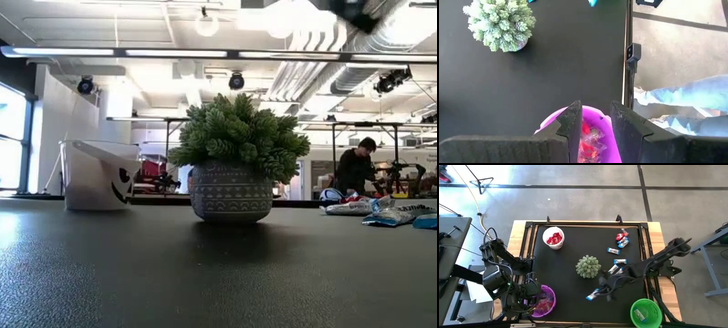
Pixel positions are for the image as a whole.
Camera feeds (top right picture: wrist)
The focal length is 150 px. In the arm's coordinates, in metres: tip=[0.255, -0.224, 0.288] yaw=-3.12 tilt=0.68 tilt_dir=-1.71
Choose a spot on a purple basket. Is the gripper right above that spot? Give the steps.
Purple basket: pixel (606, 135)
Where the gripper would land: (574, 125)
Offset right in the picture ≈ 0.072 m
Offset up in the picture ≈ -0.028 m
Picture right, in the arm's axes = (cos(yaw), sin(yaw)) = (cos(-3.12), sin(-3.12)) = (-1.000, -0.022)
Picture up, in the arm's axes = (-sin(yaw), cos(yaw)) = (0.022, -1.000)
Move = offset right · picture right + offset up · picture up = 0.072 · (-1.000, -0.022) + (-0.028) · (0.022, -1.000) = (-0.073, 0.026) m
Target = tip + move = (0.255, -0.224) + (-0.073, 0.026) = (0.182, -0.198) m
Length of the move = √((-0.073)² + 0.026²) = 0.077 m
Lined up (within 0.02 m)? 0.077 ≥ 0.02, so no
